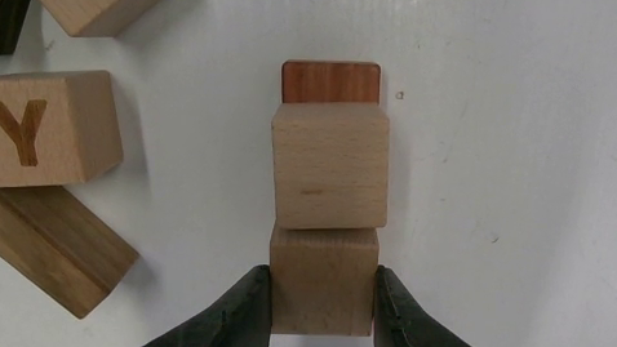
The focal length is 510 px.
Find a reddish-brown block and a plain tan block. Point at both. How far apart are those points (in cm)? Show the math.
Reddish-brown block: at (331, 81), depth ≈ 15.2 cm
Plain tan block: at (323, 283), depth ≈ 14.2 cm
Offset across the image ≈ 5.9 cm
Depth offset = 15.2 − 14.2 = 1.0 cm
Straight-line distance = √(offset across the image² + depth offset²) = √(5.9² + 1.0²) = 6.0 cm
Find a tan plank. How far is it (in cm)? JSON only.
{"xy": [27, 231], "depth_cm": 14.9}
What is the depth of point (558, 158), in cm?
17.8
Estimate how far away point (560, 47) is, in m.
0.165
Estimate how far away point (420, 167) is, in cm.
17.7
